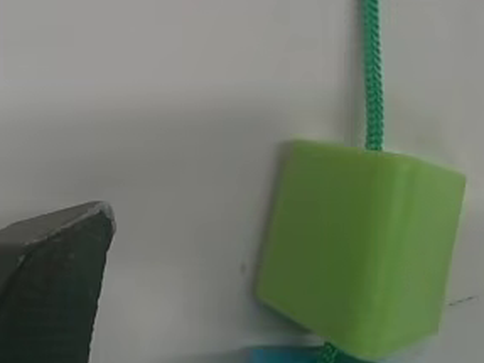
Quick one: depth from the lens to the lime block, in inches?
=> approximately 3.9 in
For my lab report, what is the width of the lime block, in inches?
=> approximately 1.2 in
